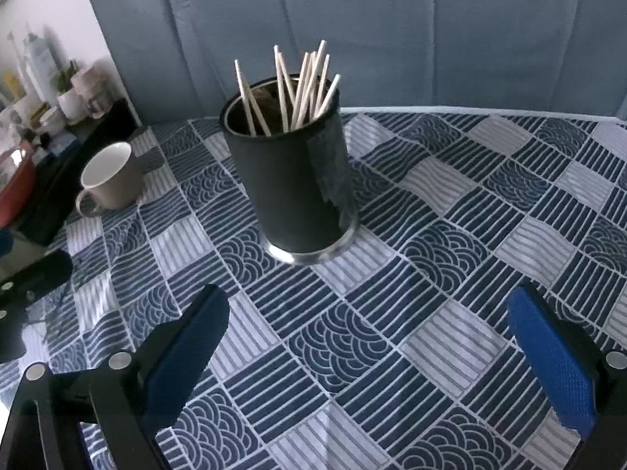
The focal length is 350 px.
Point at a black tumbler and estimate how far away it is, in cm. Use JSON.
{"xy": [297, 176], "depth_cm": 28.9}
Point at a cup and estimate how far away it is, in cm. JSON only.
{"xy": [124, 174], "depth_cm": 41.8}
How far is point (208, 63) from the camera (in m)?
0.517
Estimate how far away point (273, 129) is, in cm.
33.9
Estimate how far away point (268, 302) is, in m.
0.335
